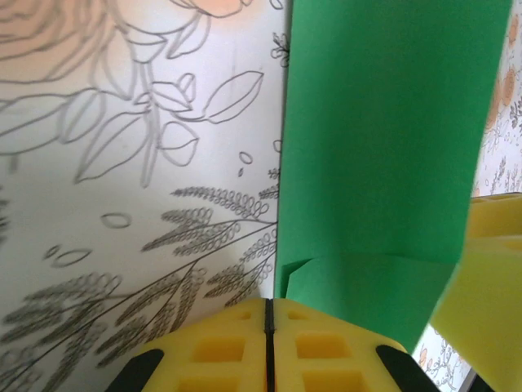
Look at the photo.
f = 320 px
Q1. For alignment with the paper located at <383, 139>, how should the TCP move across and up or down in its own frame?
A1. 1.4 inches to the right, 1.8 inches up

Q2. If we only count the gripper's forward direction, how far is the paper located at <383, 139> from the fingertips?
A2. 1.1 inches

